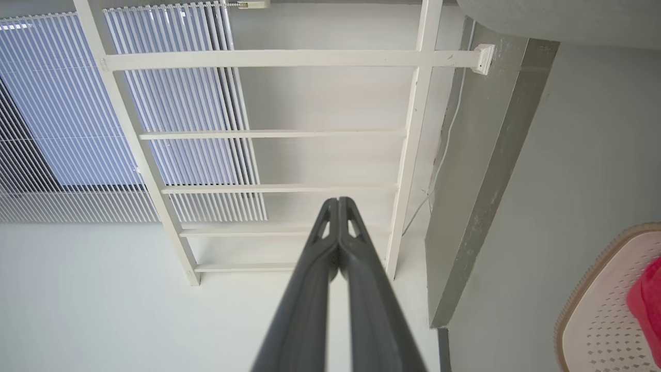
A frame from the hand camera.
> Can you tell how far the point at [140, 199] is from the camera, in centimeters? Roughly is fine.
Maybe 114 cm.
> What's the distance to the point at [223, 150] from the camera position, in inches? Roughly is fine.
Maybe 35 in.
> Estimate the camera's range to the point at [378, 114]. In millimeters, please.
962 mm, roughly.
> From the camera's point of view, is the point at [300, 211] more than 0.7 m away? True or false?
true
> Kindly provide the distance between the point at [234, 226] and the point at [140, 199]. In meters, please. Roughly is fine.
About 0.49 m.
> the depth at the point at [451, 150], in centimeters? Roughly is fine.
The point at [451, 150] sits about 85 cm away.
